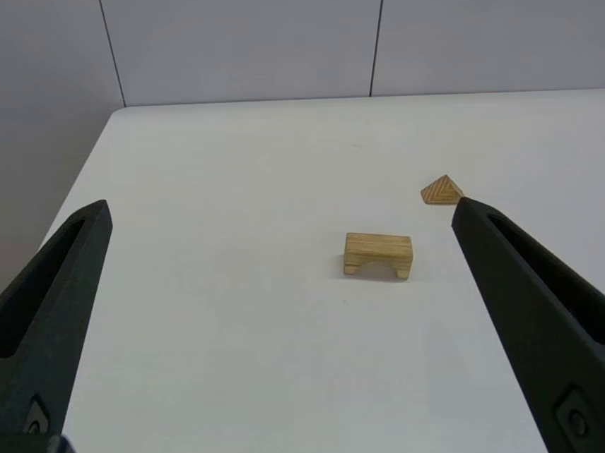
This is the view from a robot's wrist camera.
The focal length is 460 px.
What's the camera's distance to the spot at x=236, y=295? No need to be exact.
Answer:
Looks like 0.42 m.
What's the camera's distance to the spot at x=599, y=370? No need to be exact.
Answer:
Looks like 0.07 m.
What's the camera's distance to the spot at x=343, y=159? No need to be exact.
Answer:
Looks like 0.60 m.
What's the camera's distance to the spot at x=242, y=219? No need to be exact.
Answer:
Looks like 0.50 m.
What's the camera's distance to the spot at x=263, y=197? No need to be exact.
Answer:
Looks like 0.53 m.
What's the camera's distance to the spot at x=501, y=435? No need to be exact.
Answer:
Looks like 0.33 m.
